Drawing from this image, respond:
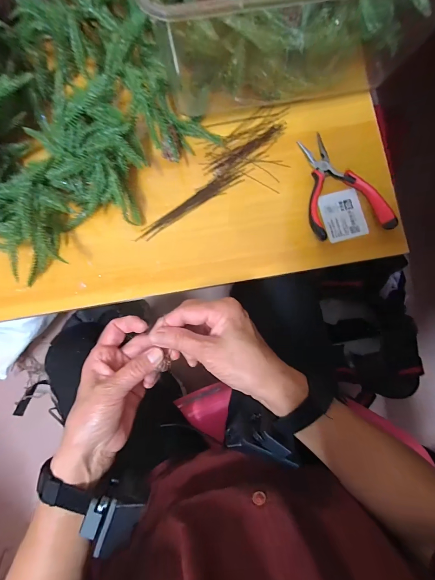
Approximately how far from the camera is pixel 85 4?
33.5 centimetres

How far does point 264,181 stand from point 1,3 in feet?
1.15

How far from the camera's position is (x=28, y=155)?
35.1 centimetres

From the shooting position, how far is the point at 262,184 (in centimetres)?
35.0

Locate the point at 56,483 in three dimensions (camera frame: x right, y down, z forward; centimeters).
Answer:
(-14.0, 16.8, 25.0)

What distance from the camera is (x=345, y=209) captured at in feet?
1.15

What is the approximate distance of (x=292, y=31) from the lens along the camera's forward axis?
0.28 meters

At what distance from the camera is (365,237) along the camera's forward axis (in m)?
0.34

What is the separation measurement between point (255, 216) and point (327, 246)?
0.09 meters

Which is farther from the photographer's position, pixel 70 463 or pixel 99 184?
pixel 99 184

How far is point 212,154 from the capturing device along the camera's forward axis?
352 mm

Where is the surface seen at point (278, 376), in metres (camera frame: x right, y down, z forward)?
(0.052, 0.074, 0.246)

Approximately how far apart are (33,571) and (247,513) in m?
0.19

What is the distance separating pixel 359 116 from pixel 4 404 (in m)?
1.03

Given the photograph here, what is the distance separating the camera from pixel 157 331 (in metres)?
0.27

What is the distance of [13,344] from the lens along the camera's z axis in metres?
0.72

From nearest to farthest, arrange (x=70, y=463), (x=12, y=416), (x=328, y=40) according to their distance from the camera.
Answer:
(x=70, y=463), (x=328, y=40), (x=12, y=416)

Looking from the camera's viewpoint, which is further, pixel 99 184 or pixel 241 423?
pixel 99 184

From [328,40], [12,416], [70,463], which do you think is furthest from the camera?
[12,416]

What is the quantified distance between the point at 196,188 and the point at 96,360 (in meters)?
0.22

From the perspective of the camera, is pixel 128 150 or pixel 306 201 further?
pixel 306 201

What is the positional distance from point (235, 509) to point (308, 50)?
0.48 metres

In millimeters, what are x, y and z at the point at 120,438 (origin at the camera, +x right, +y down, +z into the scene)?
(-92, 141, 274)
